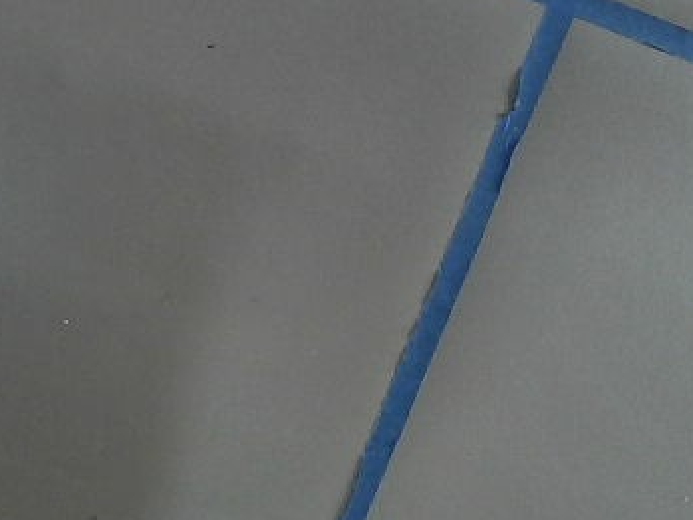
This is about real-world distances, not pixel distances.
[INFO] the spot at pixel 66,247 to the spot at pixel 34,66 straight line: 6 cm
[INFO] spatial distance the spot at pixel 568,167 to the spot at pixel 417,505: 13 cm
[INFO] Euclidean distance the spot at pixel 455,52 to the spot at pixel 227,84: 8 cm
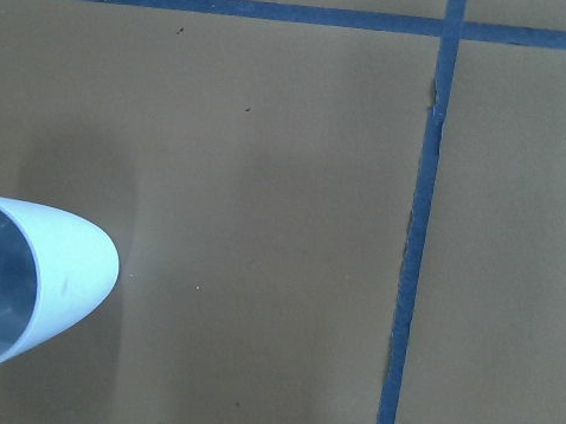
[INFO] the spot at pixel 227,415 to the spot at pixel 149,64 straight line: 22 cm
[INFO] spatial distance the spot at pixel 334,399 to the spot at pixel 206,75: 21 cm
[INFO] Euclidean distance the spot at pixel 368,115 to the spot at pixel 470,15: 8 cm
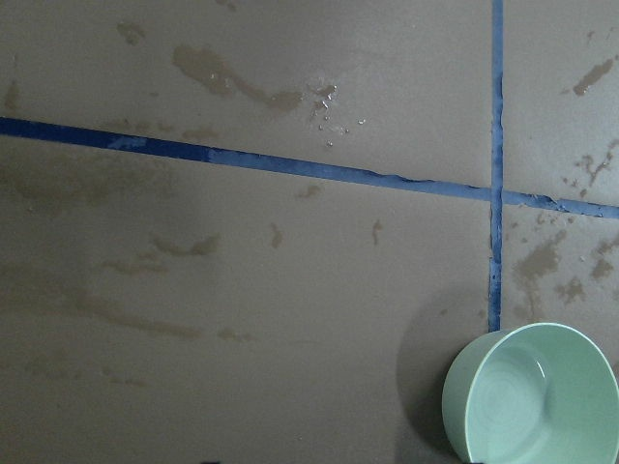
[INFO] the spot at pixel 122,265 to the spot at pixel 157,151 straight line: 7 cm
[INFO] spatial distance the spot at pixel 230,330 to the spot at pixel 564,45: 35 cm
[INFO] Euclidean distance the spot at pixel 147,402 to the spot at pixel 102,252: 9 cm
